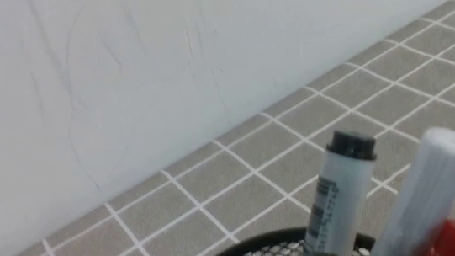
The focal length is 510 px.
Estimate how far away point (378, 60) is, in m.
0.439
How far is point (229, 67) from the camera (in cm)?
38.8
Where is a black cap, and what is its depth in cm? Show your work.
Position in the image: (355, 145)
Opposite edges: (332, 140), (372, 149)
Apparent size = sqrt((372 - 332)^2 + (149 - 140)^2) = 41 px
Physical size: about 1.2 cm
Distance = focal length * physical size / apparent size = 510 * 1.2 / 41 = 14.9 cm
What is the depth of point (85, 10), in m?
0.311
